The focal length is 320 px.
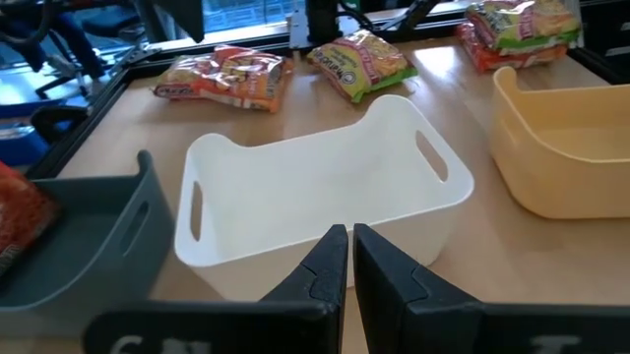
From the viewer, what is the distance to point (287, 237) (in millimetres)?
287

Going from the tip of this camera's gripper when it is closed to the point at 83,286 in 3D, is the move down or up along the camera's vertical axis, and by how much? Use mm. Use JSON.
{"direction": "down", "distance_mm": 47}

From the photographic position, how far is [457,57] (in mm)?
500

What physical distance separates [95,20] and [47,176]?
300.9cm

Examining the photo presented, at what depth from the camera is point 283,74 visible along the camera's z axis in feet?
1.632

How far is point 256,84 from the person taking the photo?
44.4 centimetres

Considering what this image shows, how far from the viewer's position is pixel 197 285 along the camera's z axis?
26.3cm

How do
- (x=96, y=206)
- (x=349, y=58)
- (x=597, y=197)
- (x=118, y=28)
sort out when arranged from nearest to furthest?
(x=597, y=197) < (x=96, y=206) < (x=349, y=58) < (x=118, y=28)

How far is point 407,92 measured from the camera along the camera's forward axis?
44.1 centimetres

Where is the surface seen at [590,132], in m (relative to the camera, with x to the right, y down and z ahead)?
(0.287, -0.051, 0.332)

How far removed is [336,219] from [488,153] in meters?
0.182

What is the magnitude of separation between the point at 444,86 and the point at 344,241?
1.382 feet

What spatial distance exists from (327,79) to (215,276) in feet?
1.255

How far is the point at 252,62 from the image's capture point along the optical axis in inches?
18.36

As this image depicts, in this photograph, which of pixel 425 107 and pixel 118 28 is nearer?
pixel 425 107

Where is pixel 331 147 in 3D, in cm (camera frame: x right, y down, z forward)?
(1.3, -3.1, 30.7)

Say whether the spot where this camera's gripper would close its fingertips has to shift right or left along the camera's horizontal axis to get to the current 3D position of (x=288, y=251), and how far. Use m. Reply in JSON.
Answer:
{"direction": "left", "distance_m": 0.027}

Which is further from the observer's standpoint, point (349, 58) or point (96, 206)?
point (349, 58)

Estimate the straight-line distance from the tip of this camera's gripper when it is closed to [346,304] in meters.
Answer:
0.149

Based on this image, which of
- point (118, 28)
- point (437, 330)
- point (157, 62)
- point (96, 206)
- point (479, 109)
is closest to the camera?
point (437, 330)

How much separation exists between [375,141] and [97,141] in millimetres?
389

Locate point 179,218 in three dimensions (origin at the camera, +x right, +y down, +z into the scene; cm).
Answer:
(-9.3, 2.6, 21.3)

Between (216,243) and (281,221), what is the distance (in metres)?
0.065

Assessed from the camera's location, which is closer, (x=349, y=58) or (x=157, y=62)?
(x=349, y=58)

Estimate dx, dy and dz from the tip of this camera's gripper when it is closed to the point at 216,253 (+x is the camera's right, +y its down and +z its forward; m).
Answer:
(-0.091, 0.039, 0.144)

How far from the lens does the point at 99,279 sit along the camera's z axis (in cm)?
20.5

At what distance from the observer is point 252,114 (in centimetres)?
44.8
